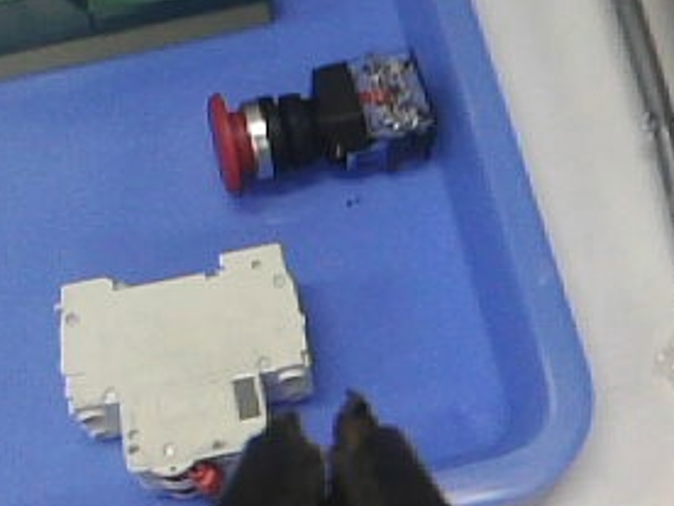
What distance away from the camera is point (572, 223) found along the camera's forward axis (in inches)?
17.03

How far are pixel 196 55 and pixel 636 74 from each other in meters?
0.166

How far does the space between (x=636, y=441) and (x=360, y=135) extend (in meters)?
0.138

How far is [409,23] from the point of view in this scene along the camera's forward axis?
45.8 centimetres

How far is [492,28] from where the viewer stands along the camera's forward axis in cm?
47.0

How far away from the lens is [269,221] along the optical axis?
1.418ft

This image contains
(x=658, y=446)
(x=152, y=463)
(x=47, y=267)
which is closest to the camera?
(x=152, y=463)

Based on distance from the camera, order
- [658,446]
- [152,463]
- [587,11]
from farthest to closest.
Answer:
[587,11] → [658,446] → [152,463]

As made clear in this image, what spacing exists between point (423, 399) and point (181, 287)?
0.294 ft

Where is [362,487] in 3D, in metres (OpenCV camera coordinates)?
(0.002, 0.021, 0.105)

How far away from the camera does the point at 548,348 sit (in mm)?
380

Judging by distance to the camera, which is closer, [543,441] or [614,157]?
[543,441]

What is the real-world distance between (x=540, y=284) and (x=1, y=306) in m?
0.189

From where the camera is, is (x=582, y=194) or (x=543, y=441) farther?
(x=582, y=194)

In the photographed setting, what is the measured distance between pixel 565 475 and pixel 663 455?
33 mm

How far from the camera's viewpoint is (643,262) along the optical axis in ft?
1.397

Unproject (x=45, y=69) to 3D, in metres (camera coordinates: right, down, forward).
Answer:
(-0.112, -0.071, 0.459)

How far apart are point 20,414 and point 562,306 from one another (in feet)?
0.607

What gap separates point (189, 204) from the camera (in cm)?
43.7

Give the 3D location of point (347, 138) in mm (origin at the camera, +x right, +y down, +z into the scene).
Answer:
(4, -40, 413)

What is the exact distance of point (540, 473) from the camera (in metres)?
0.364

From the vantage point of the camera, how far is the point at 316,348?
0.411m

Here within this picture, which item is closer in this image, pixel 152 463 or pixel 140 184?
pixel 152 463
